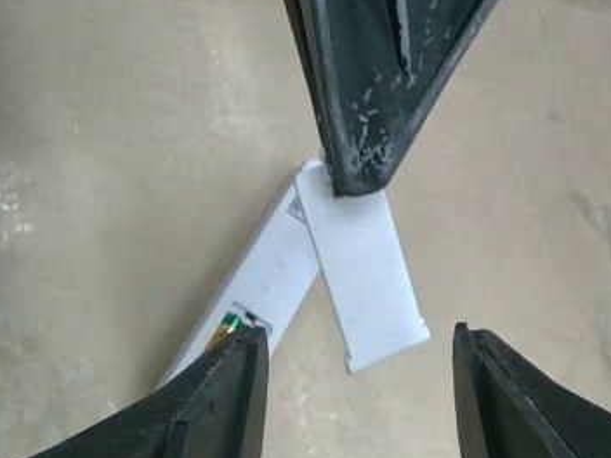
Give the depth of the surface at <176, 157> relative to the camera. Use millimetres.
about 384 millimetres

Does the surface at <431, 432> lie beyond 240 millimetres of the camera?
yep

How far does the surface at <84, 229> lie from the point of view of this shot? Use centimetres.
about 35.8 centimetres

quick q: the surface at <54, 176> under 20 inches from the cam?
yep

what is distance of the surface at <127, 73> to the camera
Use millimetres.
about 384 millimetres

